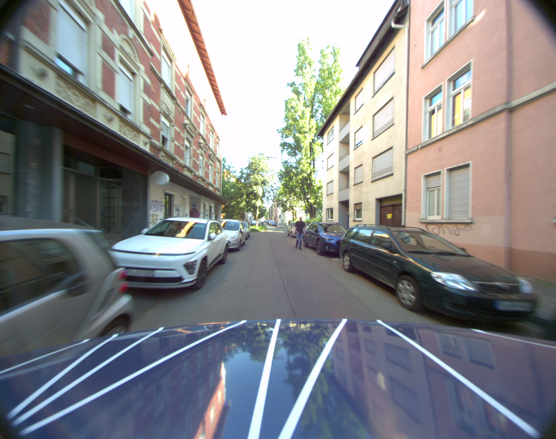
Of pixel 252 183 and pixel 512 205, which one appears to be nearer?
pixel 512 205

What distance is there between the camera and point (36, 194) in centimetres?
419

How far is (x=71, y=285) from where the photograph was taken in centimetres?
165

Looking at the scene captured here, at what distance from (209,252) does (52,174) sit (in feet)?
12.2

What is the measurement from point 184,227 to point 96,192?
16.9 ft

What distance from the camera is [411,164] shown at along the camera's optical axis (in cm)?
908

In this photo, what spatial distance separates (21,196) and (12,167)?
23.7 inches

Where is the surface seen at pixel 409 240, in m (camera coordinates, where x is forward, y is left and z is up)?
(4.38, -2.92, -0.43)

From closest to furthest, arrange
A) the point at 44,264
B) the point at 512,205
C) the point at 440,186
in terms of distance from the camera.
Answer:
1. the point at 44,264
2. the point at 512,205
3. the point at 440,186

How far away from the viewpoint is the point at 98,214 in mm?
7649

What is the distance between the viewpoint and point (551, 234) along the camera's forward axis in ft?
15.5

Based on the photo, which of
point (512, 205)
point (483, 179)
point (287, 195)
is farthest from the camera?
point (287, 195)

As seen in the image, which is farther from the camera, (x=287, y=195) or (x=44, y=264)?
(x=287, y=195)

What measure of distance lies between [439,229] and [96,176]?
13.4m

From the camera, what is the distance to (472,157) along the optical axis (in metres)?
6.36

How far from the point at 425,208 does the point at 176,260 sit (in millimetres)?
9521

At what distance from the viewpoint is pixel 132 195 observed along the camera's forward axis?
7587 millimetres

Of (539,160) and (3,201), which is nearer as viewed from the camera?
(3,201)

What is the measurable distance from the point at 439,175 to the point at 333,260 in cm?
531

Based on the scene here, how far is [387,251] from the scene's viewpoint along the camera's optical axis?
4153 mm

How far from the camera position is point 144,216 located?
7794mm

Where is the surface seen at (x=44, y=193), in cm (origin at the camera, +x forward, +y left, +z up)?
(420, 505, 61)

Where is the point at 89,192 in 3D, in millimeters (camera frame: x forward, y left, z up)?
(7293, 7094, 1094)
